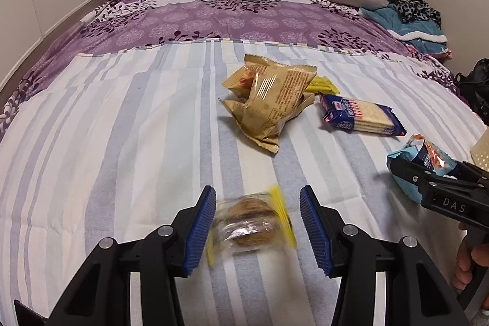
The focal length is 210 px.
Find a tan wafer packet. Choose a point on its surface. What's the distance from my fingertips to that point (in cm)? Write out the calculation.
Where the fingertips would meet: at (255, 193), depth: about 13.1 cm
Tan wafer packet: at (276, 99), depth: about 19.8 cm
Ahead = object depth - fingertip depth = 19.8 - 13.1 = 6.7 cm
Right of the fingertips: about 1.9 cm
Down from the fingertips: about -7.3 cm
Straight-line distance = sqrt(ahead^2 + right^2 + down^2) = sqrt(6.7^2 + 1.9^2 + (-7.3)^2) = 10.1 cm
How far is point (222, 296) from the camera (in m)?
0.123
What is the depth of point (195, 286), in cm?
12.5
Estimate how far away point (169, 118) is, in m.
0.234
